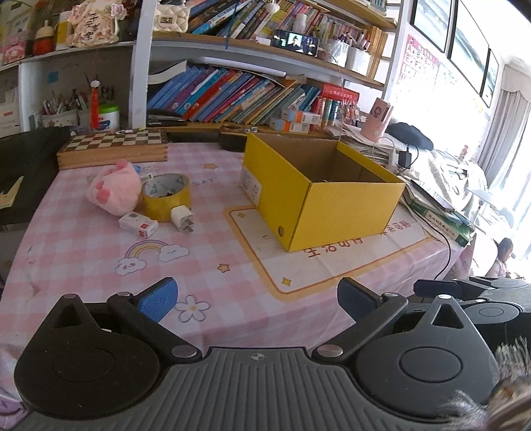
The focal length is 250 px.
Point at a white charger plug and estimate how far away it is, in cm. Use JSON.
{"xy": [182, 218], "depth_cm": 35.3}
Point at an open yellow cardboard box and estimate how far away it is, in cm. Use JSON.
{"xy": [335, 212], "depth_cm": 35.7}
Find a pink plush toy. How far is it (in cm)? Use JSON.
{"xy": [114, 190], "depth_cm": 32.2}
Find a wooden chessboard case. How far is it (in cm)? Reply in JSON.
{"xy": [112, 147], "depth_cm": 48.6}
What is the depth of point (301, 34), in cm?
64.1
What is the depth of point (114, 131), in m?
0.568
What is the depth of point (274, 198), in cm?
39.1
